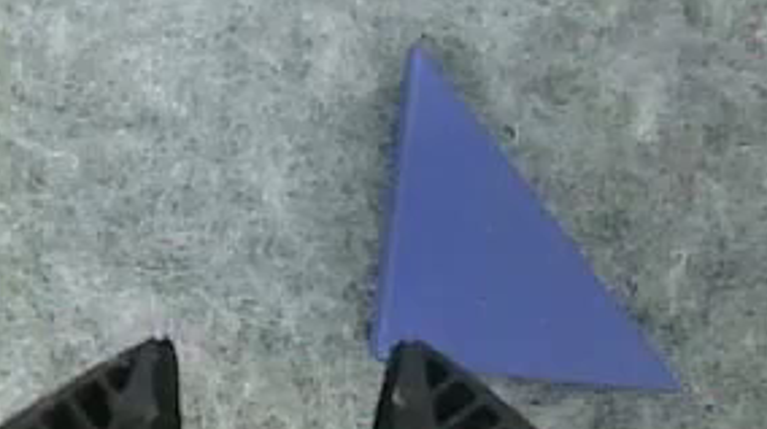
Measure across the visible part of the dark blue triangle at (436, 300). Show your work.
True span ≈ 3.4 cm
Endpoints: (372, 349), (550, 213)
Span in pixels = √((550 − 372)² + (349 − 213)²) = 224 px
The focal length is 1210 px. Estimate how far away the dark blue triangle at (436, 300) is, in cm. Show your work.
Depth = focal length × true span / span in pixels = 1210 × 3.4 / 224 = 18.4 cm
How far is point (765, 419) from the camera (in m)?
0.194
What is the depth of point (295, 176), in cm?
18.7
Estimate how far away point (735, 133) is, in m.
0.192
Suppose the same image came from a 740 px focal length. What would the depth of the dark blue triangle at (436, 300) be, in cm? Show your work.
Depth = focal length × true span / span in pixels = 740 × 3.4 / 224 = 11.2 cm
